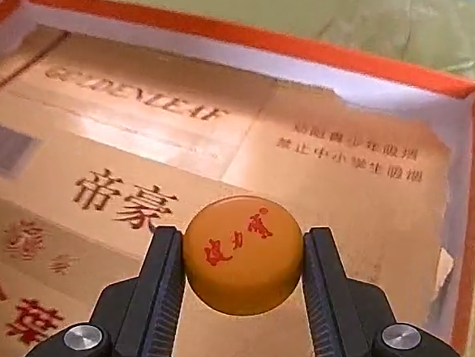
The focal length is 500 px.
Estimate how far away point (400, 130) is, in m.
0.25
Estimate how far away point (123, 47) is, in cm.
30.6
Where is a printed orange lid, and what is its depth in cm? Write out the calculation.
Location: (245, 243)
Opposite edges: (242, 195), (242, 315)
Size in the image = 315 - 195 = 120 px
Actual size ~ 2.9 cm
Distance = focal length * actual size / size in the image = 500 * 2.9 / 120 = 12.1 cm
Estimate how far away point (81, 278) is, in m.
0.19
